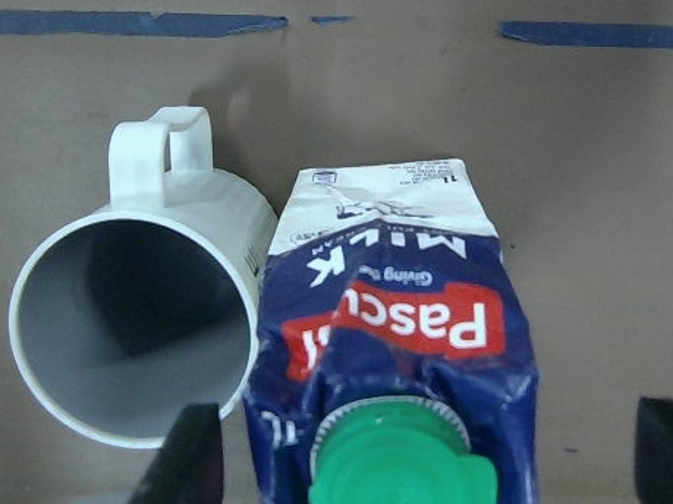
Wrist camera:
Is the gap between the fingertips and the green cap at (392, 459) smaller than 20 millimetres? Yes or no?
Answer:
No.
